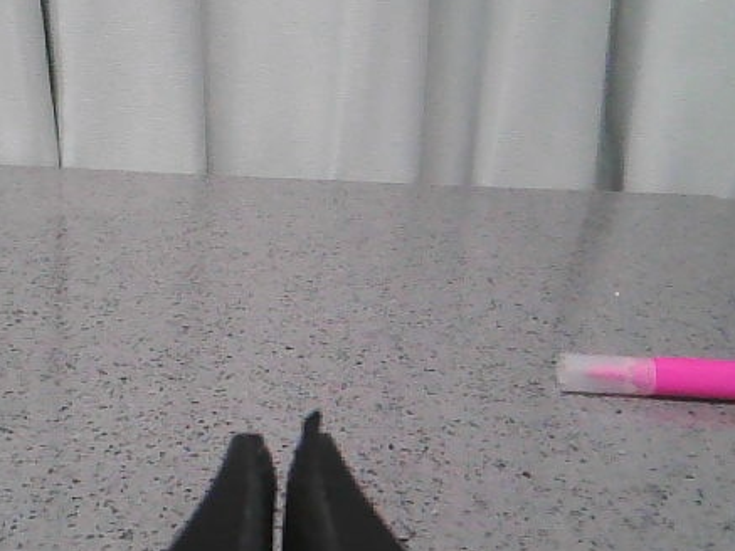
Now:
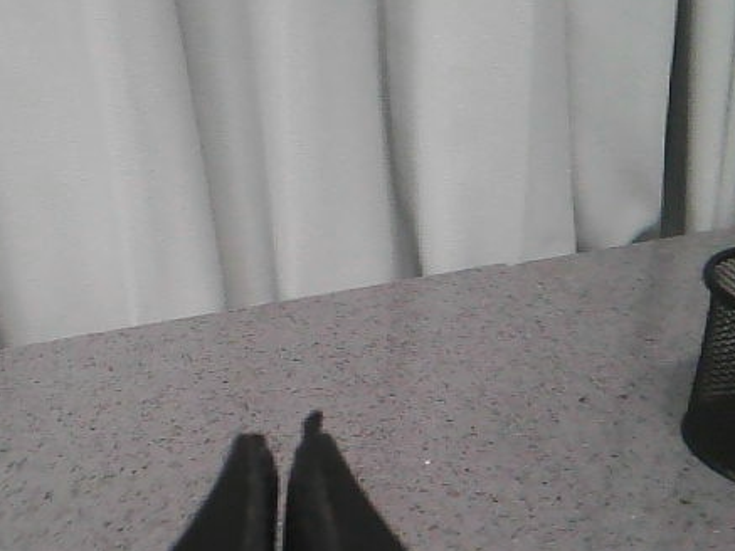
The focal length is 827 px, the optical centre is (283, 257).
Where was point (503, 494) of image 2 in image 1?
[695, 326]
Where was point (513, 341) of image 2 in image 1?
[717, 242]
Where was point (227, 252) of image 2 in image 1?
[429, 130]
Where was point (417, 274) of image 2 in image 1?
[616, 188]
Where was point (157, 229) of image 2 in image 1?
[371, 82]
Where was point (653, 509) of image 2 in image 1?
out of view
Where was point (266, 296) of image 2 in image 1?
[458, 178]
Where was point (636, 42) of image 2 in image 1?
out of view
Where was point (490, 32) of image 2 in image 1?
out of view
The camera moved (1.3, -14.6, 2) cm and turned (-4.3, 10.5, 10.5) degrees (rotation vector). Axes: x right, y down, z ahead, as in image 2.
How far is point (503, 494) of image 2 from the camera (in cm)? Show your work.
In image 1: (695, 326)
Lens distortion: small
Corrected for the turn = (695, 326) rotated by (4.3, -10.5, -10.5) degrees = (520, 204)
Disparity in y = 204 - 494 = -290 px
Pixels from centre = 204 - 257 = -53 px
Depth = (focal length * move down - pixels from centre * move ahead) / disparity = (827 * (-14.6) - (-53) * 2) / (-290) = (-12074.2 - (-106)) / (-290) = -11968.2 / (-290) = 41.3 cm
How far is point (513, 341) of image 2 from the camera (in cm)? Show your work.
In image 1: (717, 242)
Lens distortion: small
Corrected for the turn = (717, 242) rotated by (4.3, -10.5, -10.5) degrees = (527, 123)
Disparity in y = 123 - 341 = -218 px
Pixels from centre = 123 - 257 = -134 px
Depth = (focal length * move down - pixels from centre * move ahead) / disparity = (827 * (-14.6) - (-134) * 2) / (-218) = (-12074.2 - (-268)) / (-218) = -11806.2 / (-218) = 54.2 cm
